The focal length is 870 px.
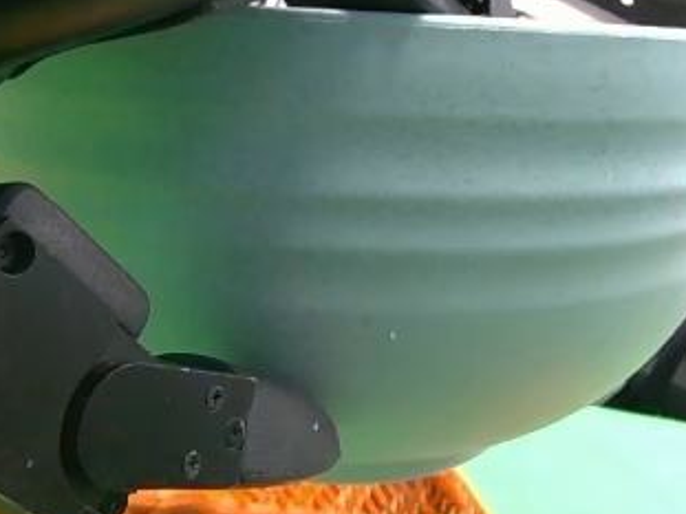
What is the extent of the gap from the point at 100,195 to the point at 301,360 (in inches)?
1.84

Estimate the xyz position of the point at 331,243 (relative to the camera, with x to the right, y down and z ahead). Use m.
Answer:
(-0.002, -0.002, 0.150)

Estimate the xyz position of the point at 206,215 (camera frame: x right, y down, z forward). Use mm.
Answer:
(-23, -7, 151)

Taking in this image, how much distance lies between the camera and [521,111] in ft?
0.471

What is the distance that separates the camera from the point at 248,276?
0.155 metres

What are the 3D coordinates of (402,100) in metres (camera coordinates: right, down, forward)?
(0.010, -0.025, 0.138)

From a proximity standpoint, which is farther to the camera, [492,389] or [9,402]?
[492,389]

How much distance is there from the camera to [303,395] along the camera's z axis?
0.162 m

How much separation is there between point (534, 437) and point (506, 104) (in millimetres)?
501

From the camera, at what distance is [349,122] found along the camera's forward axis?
0.458 ft

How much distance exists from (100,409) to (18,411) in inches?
0.43

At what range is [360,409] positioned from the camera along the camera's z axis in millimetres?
169

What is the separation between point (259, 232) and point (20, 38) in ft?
0.231

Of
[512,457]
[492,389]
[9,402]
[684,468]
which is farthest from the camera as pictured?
[684,468]

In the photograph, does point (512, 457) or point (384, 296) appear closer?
point (384, 296)

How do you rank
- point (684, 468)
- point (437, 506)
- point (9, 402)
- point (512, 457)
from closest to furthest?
point (9, 402)
point (437, 506)
point (512, 457)
point (684, 468)

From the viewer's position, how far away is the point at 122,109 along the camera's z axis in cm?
14.5

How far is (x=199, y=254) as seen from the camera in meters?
0.155

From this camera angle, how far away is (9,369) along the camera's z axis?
0.109 m

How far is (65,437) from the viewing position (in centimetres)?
11.6

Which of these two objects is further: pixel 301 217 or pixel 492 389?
pixel 492 389

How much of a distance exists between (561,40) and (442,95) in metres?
0.022

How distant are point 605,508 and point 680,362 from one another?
4.143 ft
